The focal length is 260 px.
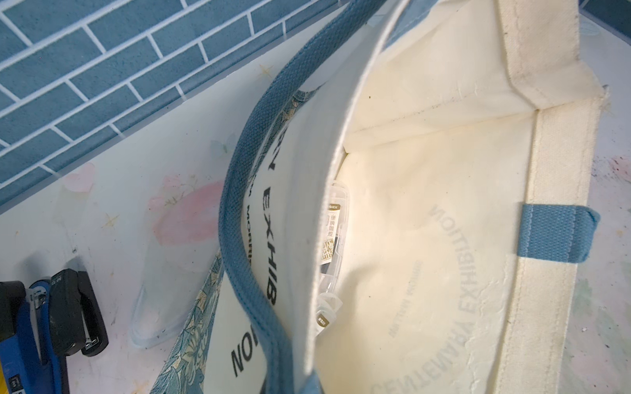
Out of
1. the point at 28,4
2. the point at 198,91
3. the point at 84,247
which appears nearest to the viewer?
the point at 28,4

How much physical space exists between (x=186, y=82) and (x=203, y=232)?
0.265 meters

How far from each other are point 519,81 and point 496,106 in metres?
0.025

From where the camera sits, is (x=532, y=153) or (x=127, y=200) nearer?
(x=532, y=153)

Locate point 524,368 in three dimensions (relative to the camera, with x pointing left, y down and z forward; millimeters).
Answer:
(-155, 120, 200)

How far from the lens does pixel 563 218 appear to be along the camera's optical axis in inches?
8.05

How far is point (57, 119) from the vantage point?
14.51 inches

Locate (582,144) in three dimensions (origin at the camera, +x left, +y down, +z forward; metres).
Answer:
(-0.178, -0.031, 0.200)

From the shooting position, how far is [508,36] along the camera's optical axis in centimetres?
16.0

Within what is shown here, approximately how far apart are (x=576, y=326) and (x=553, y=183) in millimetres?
217

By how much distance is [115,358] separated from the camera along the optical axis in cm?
28.5

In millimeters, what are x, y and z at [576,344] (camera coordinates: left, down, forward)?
(-289, 155, 306)

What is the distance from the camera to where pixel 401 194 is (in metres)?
0.279

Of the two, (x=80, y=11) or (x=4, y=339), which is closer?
(x=4, y=339)

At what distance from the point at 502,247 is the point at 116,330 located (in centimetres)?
43.0

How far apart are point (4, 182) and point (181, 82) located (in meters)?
0.313

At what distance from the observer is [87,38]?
334mm

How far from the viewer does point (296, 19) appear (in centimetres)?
51.8

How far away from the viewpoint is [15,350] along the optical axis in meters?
0.247

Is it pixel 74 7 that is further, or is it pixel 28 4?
pixel 74 7

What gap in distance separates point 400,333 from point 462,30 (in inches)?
8.81

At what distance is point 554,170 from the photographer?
0.686ft

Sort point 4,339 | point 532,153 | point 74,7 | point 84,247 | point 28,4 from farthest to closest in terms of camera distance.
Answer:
point 84,247 > point 74,7 > point 28,4 > point 4,339 > point 532,153
